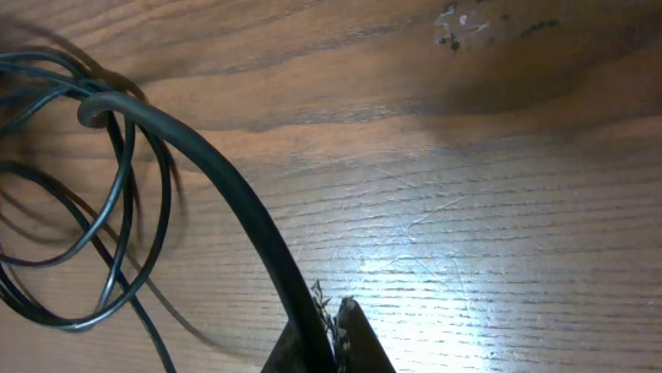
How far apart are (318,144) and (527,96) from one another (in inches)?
3.12

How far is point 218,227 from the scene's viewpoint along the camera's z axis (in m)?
0.195

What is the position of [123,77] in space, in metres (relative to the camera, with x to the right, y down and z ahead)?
(-0.105, -0.055, 0.199)

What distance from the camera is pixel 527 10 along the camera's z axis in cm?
13.1

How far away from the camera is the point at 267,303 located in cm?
19.4

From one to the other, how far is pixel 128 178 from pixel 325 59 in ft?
0.411

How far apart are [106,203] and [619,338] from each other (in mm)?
235

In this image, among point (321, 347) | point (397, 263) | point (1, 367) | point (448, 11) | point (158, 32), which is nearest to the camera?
point (321, 347)

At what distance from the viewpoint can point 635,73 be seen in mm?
124

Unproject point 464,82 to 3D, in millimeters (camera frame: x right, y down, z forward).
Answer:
(47, -36, 142)

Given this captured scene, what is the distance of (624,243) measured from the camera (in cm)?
13.4

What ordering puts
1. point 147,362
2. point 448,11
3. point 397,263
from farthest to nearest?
point 147,362
point 397,263
point 448,11

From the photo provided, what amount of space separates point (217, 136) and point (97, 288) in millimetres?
139

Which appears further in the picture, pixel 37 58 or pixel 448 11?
pixel 37 58

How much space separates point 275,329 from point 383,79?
129mm

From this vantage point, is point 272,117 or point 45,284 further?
point 45,284

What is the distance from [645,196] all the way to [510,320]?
6.2cm

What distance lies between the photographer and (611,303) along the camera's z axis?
13.9 cm

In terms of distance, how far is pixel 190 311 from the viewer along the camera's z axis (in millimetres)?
215

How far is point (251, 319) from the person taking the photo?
0.200 meters

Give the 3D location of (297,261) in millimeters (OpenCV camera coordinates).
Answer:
(-16, 35, 182)

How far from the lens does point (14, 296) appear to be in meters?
0.271

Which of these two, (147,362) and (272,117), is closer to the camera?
(272,117)
